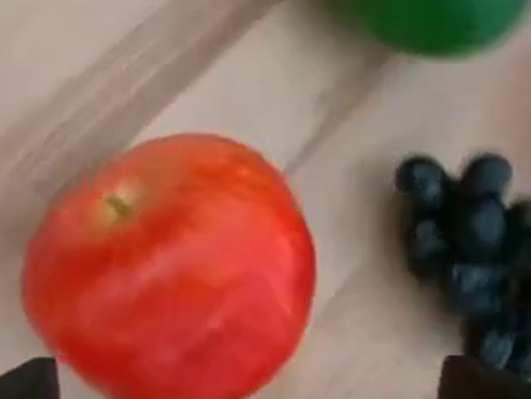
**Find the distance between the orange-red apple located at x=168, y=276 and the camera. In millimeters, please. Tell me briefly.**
124 millimetres, roughly.

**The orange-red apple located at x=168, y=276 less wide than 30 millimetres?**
No

